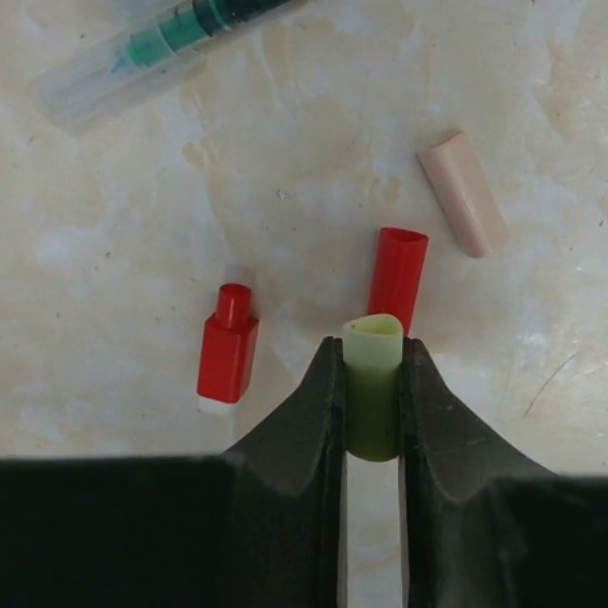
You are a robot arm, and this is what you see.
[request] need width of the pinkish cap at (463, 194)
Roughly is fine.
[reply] 13 millimeters.
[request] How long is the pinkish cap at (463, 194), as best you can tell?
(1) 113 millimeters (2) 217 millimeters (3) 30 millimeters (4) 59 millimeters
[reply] (3)
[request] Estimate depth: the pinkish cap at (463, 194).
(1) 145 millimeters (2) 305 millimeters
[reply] (1)
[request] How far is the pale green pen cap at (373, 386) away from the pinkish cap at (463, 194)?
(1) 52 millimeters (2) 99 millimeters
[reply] (1)
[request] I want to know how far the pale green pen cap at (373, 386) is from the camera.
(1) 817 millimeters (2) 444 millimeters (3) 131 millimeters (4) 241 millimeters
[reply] (3)
